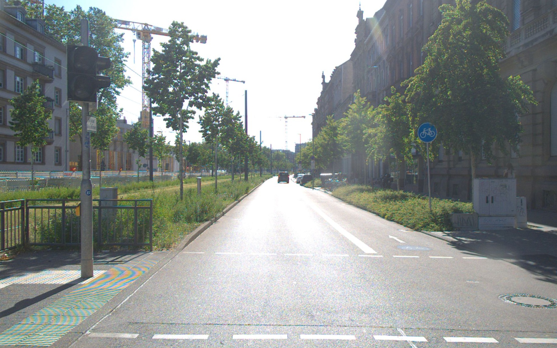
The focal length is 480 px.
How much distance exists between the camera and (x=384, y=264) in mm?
8438

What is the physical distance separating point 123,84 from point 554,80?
55731 mm

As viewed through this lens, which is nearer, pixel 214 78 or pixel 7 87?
pixel 214 78

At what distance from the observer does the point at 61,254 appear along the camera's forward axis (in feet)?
29.5

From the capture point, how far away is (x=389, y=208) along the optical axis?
1897 cm

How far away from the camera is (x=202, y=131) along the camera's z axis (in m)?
26.4

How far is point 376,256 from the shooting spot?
936cm

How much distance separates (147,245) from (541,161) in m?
16.7

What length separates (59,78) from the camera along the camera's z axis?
5522 cm

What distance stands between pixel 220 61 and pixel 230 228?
620cm

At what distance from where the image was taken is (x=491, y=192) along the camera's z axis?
46.8 ft

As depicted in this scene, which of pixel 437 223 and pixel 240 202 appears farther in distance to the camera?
pixel 240 202

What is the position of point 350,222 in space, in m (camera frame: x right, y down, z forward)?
(2.42, 1.56, 16.27)

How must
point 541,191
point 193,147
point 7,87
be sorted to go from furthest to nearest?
point 193,147 → point 7,87 → point 541,191

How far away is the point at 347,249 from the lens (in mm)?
10191

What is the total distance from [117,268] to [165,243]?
2.40 meters

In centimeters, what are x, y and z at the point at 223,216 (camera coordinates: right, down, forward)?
(-196, 143, 1715)

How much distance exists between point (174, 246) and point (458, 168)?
896 inches

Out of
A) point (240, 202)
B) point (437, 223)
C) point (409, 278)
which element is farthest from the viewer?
point (240, 202)

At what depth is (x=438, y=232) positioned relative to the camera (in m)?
13.5

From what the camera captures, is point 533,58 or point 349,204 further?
point 349,204

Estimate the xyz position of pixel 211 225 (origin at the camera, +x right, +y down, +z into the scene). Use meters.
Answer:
(-1.95, 1.43, 14.15)

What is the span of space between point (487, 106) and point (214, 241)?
30.4ft
